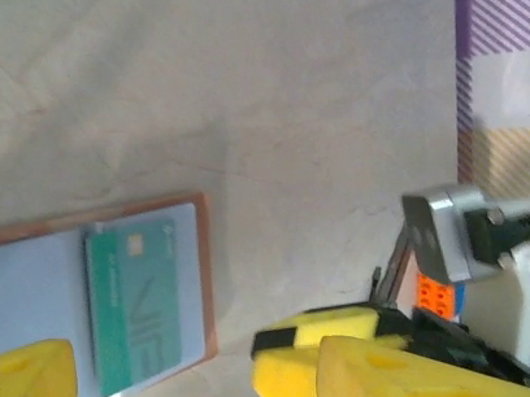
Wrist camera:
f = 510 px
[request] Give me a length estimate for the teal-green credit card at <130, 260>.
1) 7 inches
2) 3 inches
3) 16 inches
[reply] 2
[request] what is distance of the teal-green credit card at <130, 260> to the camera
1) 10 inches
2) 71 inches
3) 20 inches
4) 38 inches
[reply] 1
